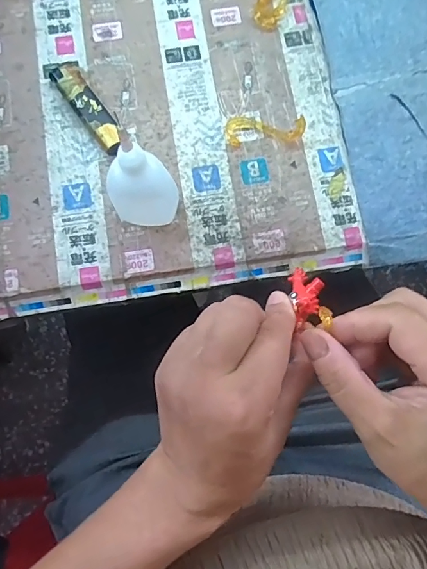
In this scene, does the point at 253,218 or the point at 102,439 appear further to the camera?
the point at 102,439

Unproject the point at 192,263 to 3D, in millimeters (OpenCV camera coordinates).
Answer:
(-15, -15, 307)

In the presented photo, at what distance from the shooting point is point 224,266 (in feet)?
1.02

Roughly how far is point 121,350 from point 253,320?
0.886 feet

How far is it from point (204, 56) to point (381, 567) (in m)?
0.38

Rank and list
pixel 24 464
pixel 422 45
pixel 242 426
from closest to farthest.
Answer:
1. pixel 242 426
2. pixel 422 45
3. pixel 24 464

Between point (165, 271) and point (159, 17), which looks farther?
point (159, 17)

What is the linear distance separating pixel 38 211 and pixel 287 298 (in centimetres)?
19.2

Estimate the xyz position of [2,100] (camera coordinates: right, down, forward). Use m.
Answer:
(-0.161, -0.141, 0.329)

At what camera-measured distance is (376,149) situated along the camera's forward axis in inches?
12.74

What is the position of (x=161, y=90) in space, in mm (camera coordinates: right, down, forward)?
(-41, -150, 333)

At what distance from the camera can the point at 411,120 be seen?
0.33 metres

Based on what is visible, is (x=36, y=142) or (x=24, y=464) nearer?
(x=36, y=142)

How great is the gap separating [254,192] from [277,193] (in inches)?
0.68

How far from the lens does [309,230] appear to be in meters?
0.31

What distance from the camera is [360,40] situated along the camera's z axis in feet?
1.12

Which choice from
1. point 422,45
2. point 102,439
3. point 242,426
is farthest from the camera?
point 102,439

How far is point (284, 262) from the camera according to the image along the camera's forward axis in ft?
1.03

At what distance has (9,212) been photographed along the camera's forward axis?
0.31 m

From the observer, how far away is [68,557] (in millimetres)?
260

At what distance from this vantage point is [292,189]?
320mm

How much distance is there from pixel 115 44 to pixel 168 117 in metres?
0.08

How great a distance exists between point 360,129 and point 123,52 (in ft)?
0.64
